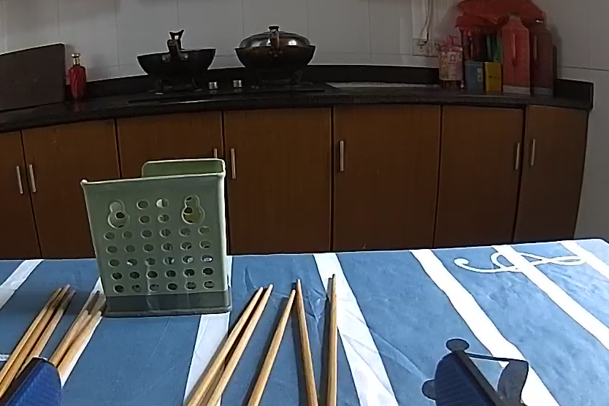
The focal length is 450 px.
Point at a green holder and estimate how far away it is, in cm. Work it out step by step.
Position in the image: (163, 242)
Edges: (92, 243), (226, 235)
Size in pixels = √((226 - 92)² + (243 - 235)²) = 134 px
Physical size ≈ 13.1 cm
Depth = focal length × physical size / size in pixels = 450 × 13.1 / 134 = 44.0 cm
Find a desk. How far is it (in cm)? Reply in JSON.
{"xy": [579, 340], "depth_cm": 34.9}
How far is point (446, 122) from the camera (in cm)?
153.5
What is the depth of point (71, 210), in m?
1.639
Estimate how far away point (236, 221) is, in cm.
166.5
